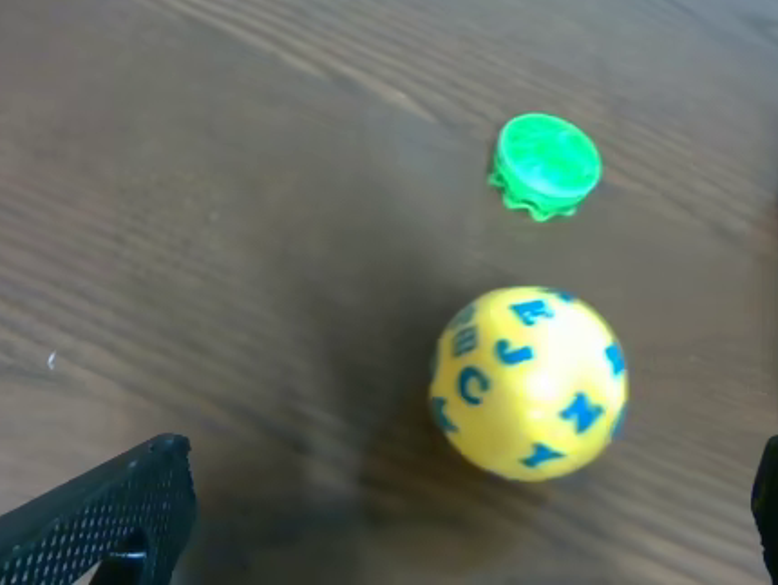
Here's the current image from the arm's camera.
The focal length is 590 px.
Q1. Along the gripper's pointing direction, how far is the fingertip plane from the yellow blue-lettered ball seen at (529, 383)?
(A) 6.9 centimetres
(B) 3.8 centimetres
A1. A

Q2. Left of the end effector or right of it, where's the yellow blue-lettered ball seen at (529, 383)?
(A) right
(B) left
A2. A

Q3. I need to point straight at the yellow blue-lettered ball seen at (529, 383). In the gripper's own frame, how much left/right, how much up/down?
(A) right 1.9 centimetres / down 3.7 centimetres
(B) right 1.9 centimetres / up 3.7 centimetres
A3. A

